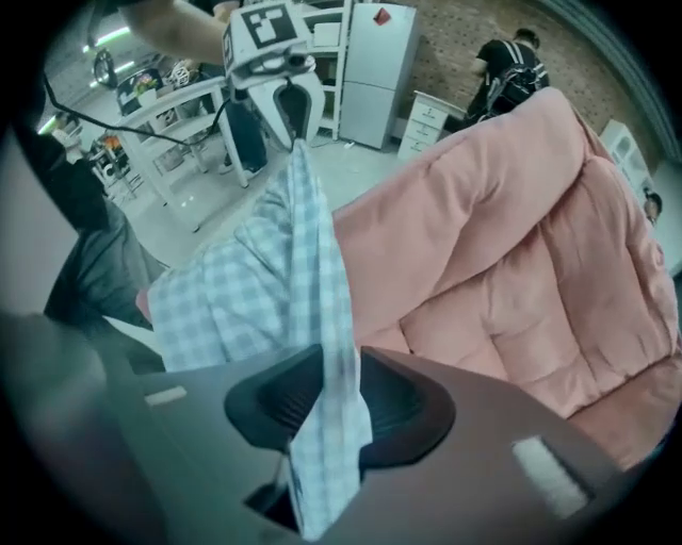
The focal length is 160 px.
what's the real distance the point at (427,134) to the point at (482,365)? Roughly 1.823 metres
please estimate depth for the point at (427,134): Roughly 1.171 metres
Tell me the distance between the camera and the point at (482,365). Roughly 0.207 metres
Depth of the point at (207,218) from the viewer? Roughly 0.886 metres
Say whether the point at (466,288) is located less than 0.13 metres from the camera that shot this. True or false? False
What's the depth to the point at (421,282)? Roughly 0.186 metres
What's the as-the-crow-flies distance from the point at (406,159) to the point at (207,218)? Roughly 1.921 metres
